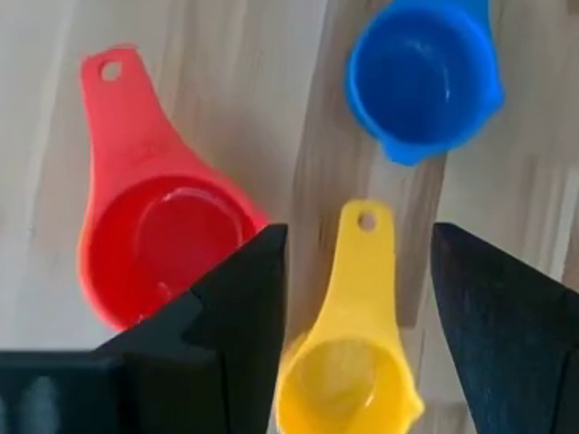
Query: If the camera wanted to lean toward the orange-red cup at pixel (x=151, y=227), which way would it lean, right or left?
Result: Left.
Query: Does a tool sliding straight from the orange-red cup at pixel (x=151, y=227) to the yellow cup at pixel (x=348, y=353) move toward the image's right edge?
Result: Yes.
